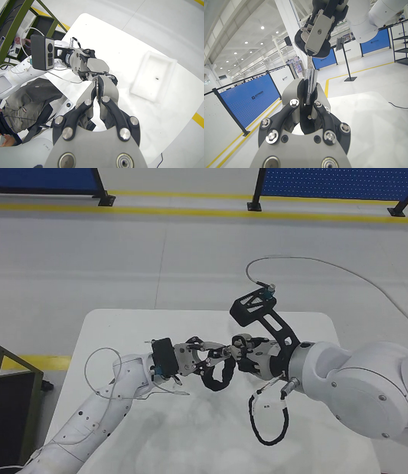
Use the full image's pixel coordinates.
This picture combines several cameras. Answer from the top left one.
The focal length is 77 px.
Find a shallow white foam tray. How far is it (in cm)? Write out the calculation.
Position in the image: (153, 79)
Edges: (144, 98), (161, 55)
Size in pixels = sqrt((161 - 144)**2 + (98 - 55)**2) = 46 px
Real size ~ 26.0 cm
Distance from the camera = focal length * real size / size in pixels = 77 * 26.0 / 46 = 43.5 cm
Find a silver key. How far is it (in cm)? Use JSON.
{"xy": [97, 89], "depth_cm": 11.1}
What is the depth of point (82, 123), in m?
0.073
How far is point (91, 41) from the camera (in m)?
0.537
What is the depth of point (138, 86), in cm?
43.9
